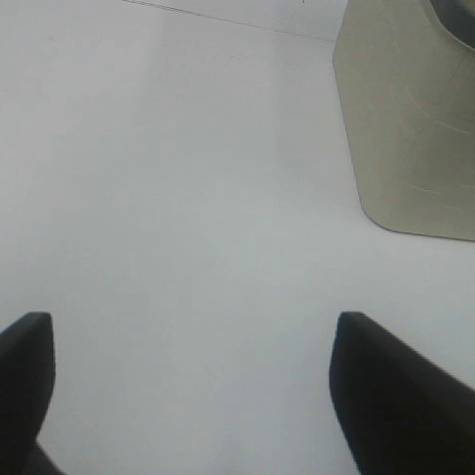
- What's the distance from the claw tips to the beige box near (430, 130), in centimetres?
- It measures 27.4 centimeters.
